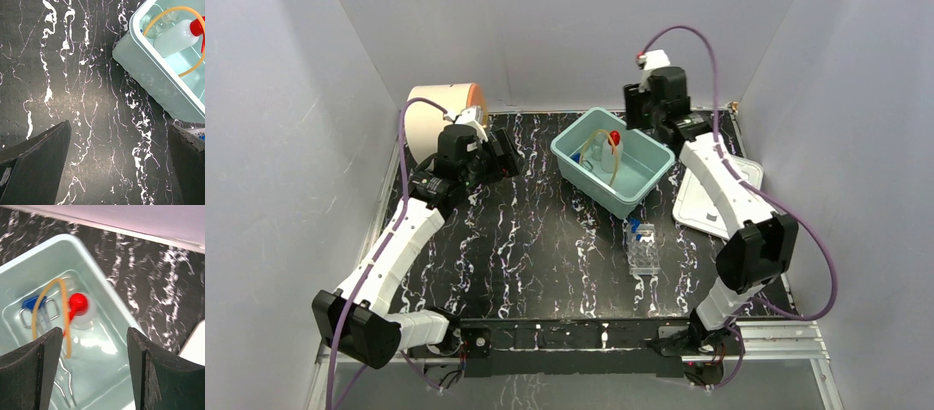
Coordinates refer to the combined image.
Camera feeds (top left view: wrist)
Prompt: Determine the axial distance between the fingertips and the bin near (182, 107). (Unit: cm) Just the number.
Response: 16.5

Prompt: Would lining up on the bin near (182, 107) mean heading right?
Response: yes

